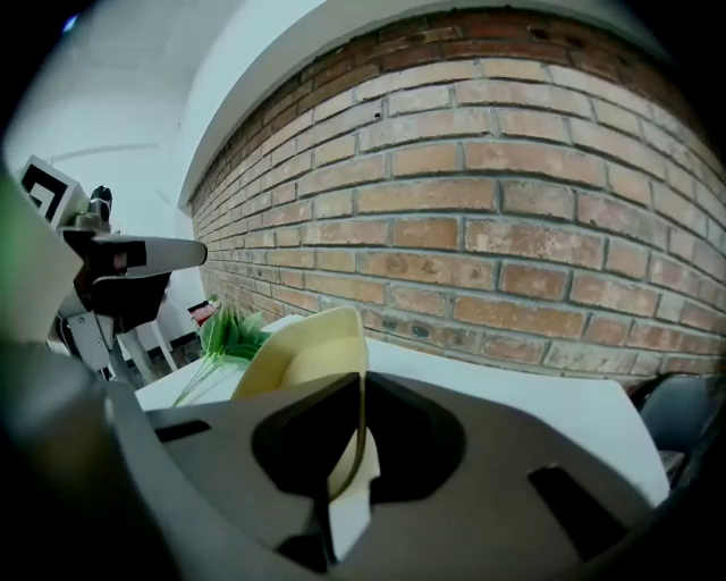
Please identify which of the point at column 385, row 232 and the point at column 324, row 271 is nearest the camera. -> point at column 385, row 232
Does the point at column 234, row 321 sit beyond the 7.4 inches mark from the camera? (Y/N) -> Y.
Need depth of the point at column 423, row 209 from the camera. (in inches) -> 9.6
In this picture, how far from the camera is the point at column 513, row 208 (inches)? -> 7.0
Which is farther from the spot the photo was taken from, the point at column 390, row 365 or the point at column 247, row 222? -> point at column 247, row 222
